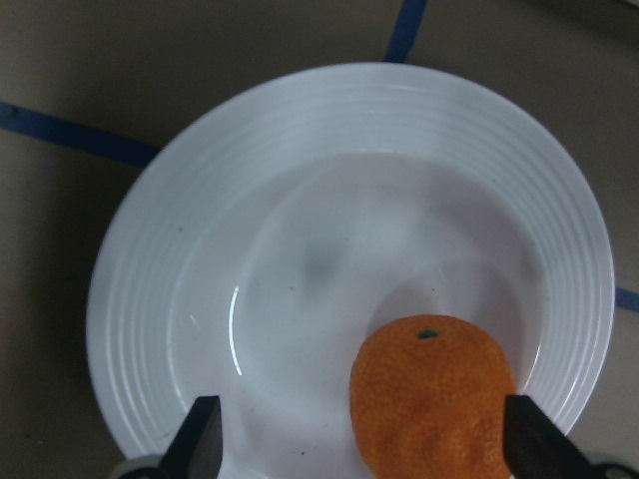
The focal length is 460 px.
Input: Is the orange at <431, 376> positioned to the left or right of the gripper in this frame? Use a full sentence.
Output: Compared with the jaws, the orange at <431, 376> is off to the right.
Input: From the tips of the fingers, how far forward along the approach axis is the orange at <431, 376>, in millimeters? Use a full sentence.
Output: Along the tool axis, the orange at <431, 376> sits beyond the tool tip by 16 mm.
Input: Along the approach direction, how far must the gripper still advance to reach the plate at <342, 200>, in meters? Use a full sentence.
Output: Looking down the gripper's axis, the fingertips are behind the plate at <342, 200> by 0.041 m.
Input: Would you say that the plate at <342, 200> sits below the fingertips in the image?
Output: No.
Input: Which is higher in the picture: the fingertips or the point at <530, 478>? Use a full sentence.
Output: The fingertips are higher in the picture.
